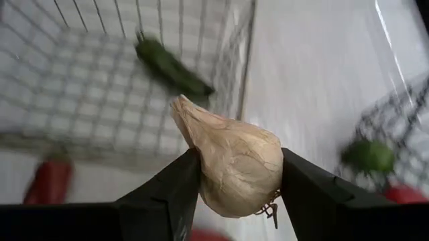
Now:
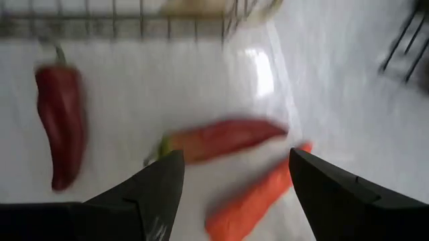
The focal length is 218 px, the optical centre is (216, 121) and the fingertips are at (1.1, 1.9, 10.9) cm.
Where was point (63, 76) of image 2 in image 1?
[59, 170]
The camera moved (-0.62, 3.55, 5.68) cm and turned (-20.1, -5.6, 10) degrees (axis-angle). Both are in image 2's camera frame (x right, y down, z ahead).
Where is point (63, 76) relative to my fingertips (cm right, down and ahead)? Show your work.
Same point in image 1: (59, 170)
Lens distortion: small
Corrected for the turn = (59, 170) rotated by (20.1, 5.6, -10) degrees = (97, 115)
Disparity in y = 115 - 76 = 39 px
Pixels from centre = 115 - 121 = -6 px
Depth = (focal length * move down - pixels from centre * move ahead) / disparity = (218 * 3.55 - (-6) * 5.68) / 39 = (773.9 - (-34.08)) / 39 = 807.98 / 39 = 20.7 cm
Right of the camera ≈ -14.7 cm
Down from the camera ≈ -4.3 cm
From the fingertips = (right, down, depth) - fingertips = (-14.7, -4.3, 20.7) - (1.1, 1.9, 10.9) = (-15.8, -6.2, 9.8) cm
Would closing now pinch that exact spot? no
